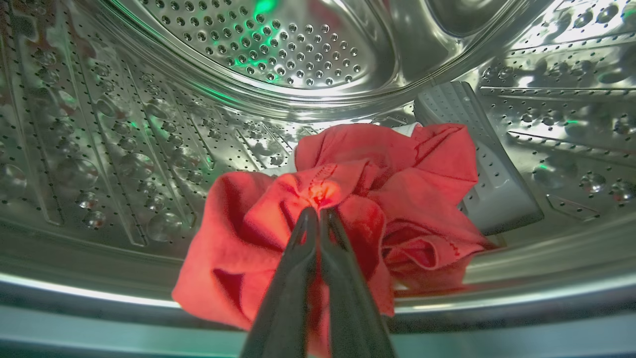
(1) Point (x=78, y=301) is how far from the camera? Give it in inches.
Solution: Around 3.9 inches
